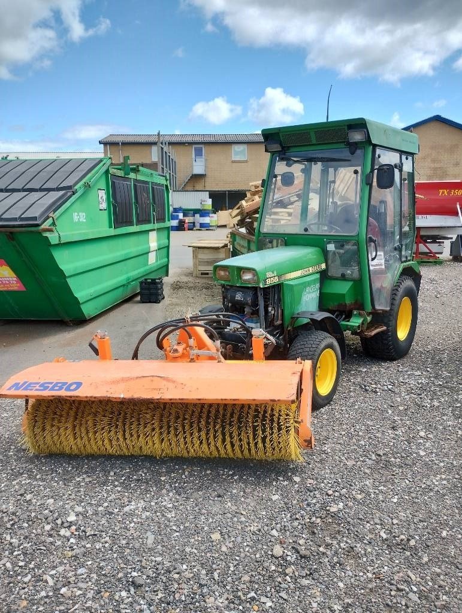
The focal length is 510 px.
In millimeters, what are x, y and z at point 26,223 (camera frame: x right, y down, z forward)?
(-2241, -907, 5547)

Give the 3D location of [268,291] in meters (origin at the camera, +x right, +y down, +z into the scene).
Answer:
(0.31, -0.12, 4.10)

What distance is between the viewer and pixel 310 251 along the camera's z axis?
14.8 ft

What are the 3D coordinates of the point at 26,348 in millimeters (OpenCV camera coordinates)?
(-2520, 514, 6258)

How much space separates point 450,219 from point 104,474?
454 inches

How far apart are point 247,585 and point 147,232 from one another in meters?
7.39

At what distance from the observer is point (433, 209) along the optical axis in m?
12.6

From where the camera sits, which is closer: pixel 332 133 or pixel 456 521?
pixel 456 521

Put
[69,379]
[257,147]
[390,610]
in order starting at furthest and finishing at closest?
[257,147] > [69,379] > [390,610]

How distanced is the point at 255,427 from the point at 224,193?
28559 millimetres

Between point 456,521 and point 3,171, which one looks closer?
point 456,521

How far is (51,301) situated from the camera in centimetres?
651

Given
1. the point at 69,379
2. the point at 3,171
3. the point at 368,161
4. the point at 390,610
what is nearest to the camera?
the point at 390,610

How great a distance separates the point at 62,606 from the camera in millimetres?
2246

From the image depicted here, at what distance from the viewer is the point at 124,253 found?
805 centimetres

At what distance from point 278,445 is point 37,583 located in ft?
4.82

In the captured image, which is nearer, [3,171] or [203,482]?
[203,482]

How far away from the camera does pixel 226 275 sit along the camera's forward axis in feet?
13.4

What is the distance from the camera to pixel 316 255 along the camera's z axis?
452 centimetres

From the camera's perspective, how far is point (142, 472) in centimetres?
322

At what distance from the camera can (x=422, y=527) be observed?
8.82 ft

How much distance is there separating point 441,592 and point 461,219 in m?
11.5

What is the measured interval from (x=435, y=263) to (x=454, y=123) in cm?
1507
